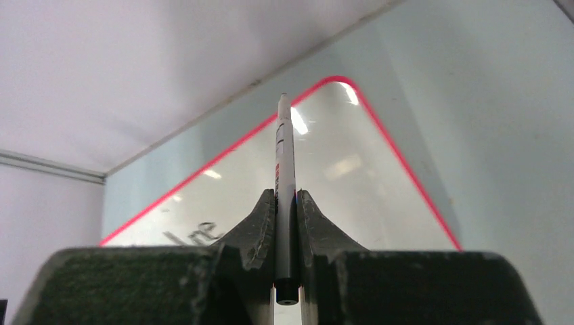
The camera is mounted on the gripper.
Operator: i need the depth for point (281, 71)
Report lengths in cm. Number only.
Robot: 66.2
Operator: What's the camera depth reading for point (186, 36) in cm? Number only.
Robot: 55.2
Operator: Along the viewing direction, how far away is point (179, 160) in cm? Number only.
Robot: 75.1
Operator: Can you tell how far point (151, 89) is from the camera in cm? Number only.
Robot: 65.4
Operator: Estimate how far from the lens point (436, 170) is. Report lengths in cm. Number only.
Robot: 43.3
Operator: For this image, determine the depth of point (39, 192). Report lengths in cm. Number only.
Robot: 80.4
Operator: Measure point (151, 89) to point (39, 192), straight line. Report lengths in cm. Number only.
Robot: 48.4
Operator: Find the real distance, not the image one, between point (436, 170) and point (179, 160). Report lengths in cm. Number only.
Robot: 59.6
